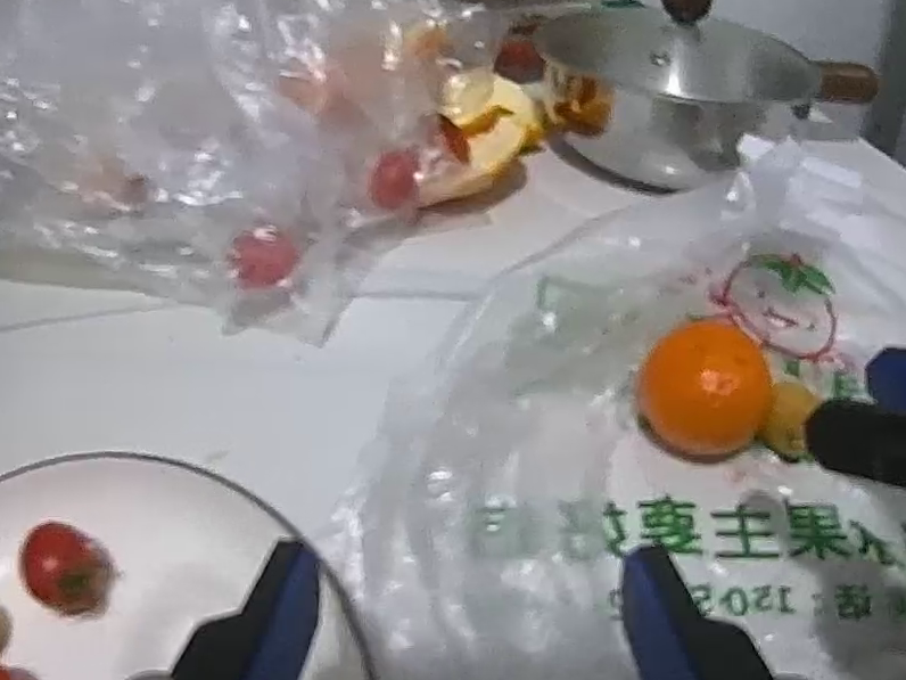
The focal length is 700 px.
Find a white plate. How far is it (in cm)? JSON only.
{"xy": [187, 542], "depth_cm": 18.7}
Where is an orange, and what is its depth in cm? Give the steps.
Pixel: (706, 383)
Endpoints: (705, 321), (705, 457)
Size in pixels = 457 - 321 = 136 px
True size ~ 4.4 cm
Depth = focal length * true size / size in pixels = 700 * 4.4 / 136 = 22.6 cm
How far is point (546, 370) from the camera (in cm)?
23.3
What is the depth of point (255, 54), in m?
0.262
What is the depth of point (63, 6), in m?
0.202
